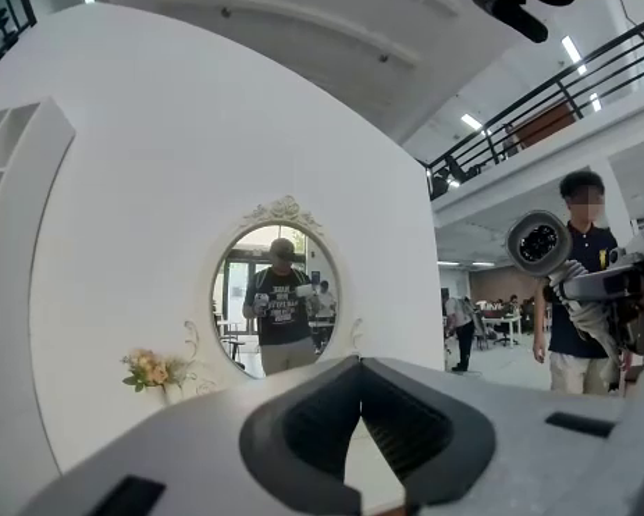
Please tell me the depth of the point at (x=348, y=163) as seen from the camera. Around 93.6 centimeters
In the actual world, the point at (x=519, y=226) is how far from the point at (x=422, y=110)? Around 521.6 centimeters
depth from camera for the point at (x=495, y=135) Around 238.9 centimeters
Which is at a greater distance from the camera, the point at (x=519, y=226) or the point at (x=303, y=82)? The point at (x=303, y=82)
distance from camera to the point at (x=388, y=141)? Around 109.6 centimeters
what is distance of the point at (x=405, y=230) to the camera Around 97.5 centimeters
